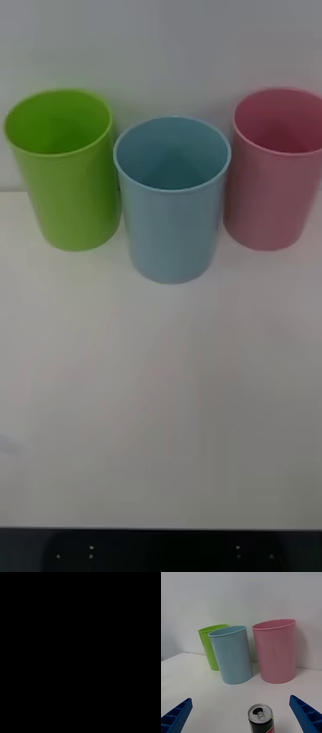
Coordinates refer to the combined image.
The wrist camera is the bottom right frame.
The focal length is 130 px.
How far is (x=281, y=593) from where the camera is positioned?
1.717 feet

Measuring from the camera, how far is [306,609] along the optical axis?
1.613ft

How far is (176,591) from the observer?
896 millimetres

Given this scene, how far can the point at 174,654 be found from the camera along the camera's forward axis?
1333 mm

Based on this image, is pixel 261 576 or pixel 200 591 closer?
pixel 261 576

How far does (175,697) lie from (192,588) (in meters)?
0.622

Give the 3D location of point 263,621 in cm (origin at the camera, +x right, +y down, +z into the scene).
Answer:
(10.0, -14.0, 61.5)

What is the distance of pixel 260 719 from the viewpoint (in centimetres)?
25.0

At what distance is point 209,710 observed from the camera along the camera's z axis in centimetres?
43.8

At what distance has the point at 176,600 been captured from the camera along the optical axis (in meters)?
0.935

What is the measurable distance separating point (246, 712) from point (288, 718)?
4.90 inches

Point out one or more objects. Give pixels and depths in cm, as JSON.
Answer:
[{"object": "can", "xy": [262, 729], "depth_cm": 24.8}]

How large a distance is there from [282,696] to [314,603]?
339 millimetres

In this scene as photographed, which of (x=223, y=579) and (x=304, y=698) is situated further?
(x=223, y=579)

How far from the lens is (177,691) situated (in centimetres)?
58.9

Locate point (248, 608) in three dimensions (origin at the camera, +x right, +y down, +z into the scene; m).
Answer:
(0.032, -0.206, 0.634)

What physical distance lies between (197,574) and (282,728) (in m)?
0.816

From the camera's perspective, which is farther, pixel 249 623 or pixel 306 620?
pixel 249 623
